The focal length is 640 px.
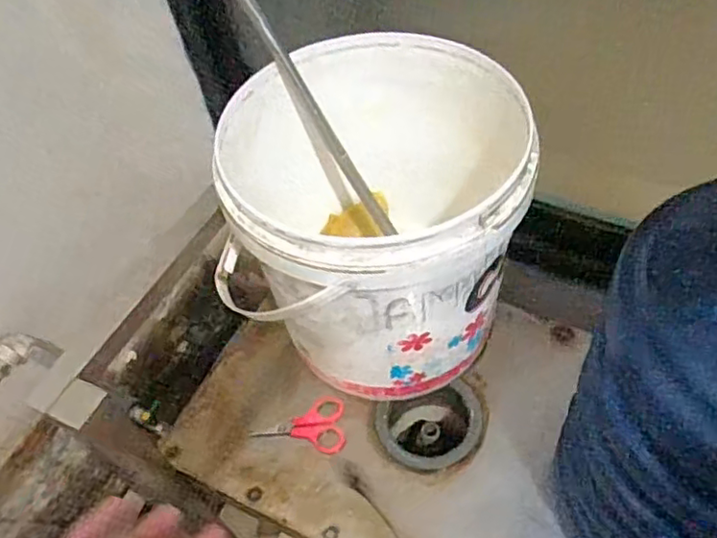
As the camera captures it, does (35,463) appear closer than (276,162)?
No

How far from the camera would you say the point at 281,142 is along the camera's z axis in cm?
73.7

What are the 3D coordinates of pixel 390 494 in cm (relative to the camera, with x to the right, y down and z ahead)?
(3.4, 24.2, 68.5)

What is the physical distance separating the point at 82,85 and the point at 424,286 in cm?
71.1

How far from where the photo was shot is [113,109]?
1057 millimetres

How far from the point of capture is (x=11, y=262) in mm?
987

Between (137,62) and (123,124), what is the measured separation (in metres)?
0.103

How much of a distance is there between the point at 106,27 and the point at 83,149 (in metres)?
0.193

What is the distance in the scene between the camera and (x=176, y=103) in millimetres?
1140

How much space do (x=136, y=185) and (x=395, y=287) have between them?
74.0 cm

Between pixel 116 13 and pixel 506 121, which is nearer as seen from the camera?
pixel 506 121

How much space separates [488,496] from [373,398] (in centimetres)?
16.5

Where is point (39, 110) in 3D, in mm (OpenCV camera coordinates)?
(-471, -234, 962)

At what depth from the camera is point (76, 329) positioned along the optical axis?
1125 millimetres

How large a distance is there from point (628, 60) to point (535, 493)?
46.7 cm

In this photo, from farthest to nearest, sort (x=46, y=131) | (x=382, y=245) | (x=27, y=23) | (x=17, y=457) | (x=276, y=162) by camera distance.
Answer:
1. (x=17, y=457)
2. (x=46, y=131)
3. (x=27, y=23)
4. (x=276, y=162)
5. (x=382, y=245)

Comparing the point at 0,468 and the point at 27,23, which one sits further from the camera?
the point at 0,468

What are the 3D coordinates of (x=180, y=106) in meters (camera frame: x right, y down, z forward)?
(-0.316, -0.290, 1.149)

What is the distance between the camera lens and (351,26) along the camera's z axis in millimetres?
700

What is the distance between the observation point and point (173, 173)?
1.196 metres

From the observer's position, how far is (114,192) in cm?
111.3

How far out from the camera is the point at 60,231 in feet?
3.451

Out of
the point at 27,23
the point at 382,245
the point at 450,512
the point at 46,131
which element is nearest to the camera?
the point at 382,245
